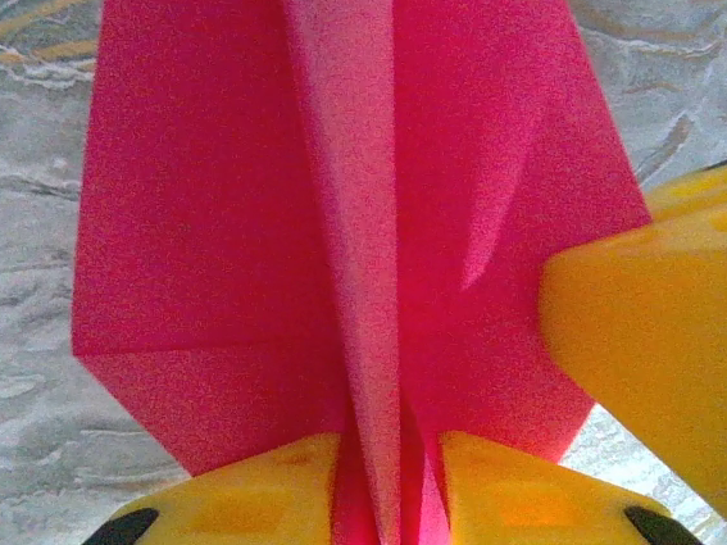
Operator: Estimate how far from the lens the marble table near (30,477) is. Measure in inches. No need to be exact.
Robot: ~4 inches
Operator: Camera-to-point at (80,50) range? Measure in inches. No need to be exact.
Robot: ~3 inches
Operator: Check whether the distance from the camera to the paper plane near (223,219) exceeds 2 inches.
Robot: Yes
Operator: The point at (441,44) is how far from the camera? Measure in inches. No need to be exact.
Robot: ~3 inches
Operator: I'd like the distance from the camera to the point at (299,446). Measure in inches. No need to be exact.
Robot: ~3 inches
